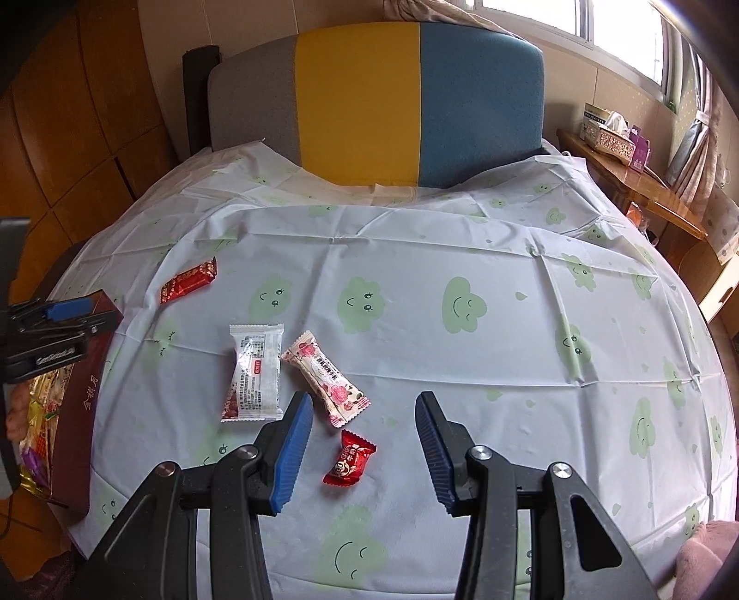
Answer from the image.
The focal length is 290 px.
Operator: For the spot at (257, 167) and the spot at (171, 329), whose distance to the camera is larger?
Robot: the spot at (257, 167)
Operator: what is distance of the spot at (548, 153) to the camera
Report lengths in cm.
Robot: ~57.2 cm
Operator: Find the distance between the spot at (187, 442) and the camera. Report lengths in cm.
Robot: ~18.8 cm
